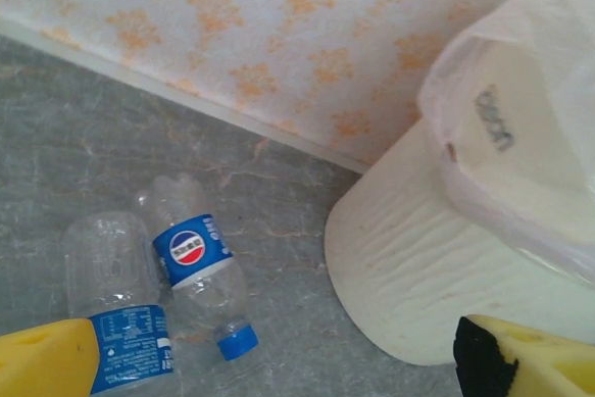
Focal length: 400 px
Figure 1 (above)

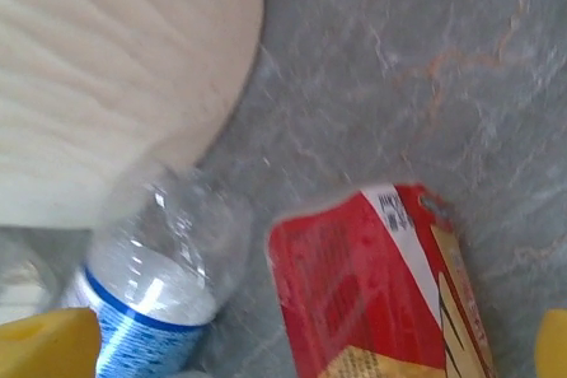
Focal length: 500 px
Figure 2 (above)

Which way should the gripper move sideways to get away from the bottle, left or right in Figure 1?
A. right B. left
A
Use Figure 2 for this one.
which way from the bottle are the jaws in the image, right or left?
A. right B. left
A
